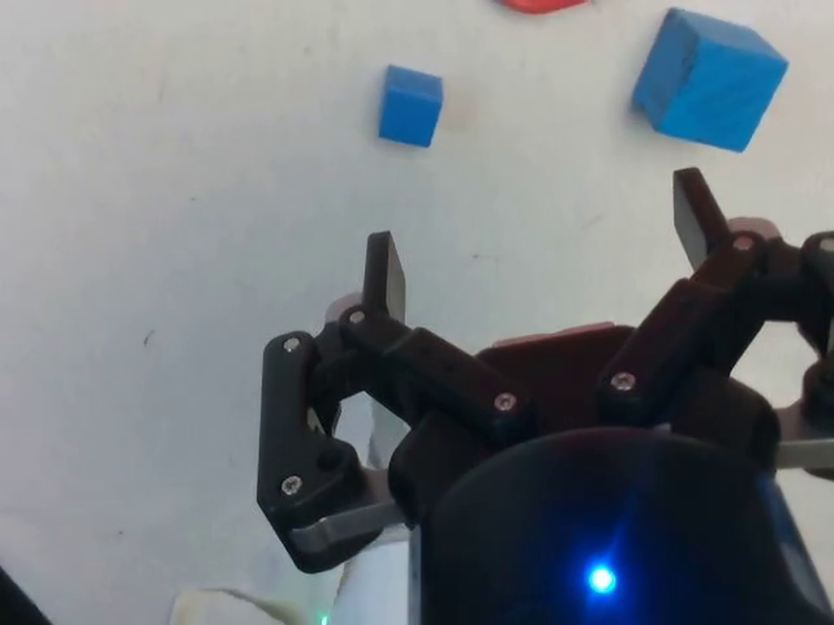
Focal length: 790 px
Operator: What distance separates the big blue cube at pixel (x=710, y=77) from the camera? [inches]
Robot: 15.1 in
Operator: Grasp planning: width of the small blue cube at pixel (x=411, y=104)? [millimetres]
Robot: 31 mm
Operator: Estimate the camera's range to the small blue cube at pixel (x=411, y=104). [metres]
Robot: 0.407 m
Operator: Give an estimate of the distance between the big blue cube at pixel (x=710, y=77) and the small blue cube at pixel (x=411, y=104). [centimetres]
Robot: 14.6 cm
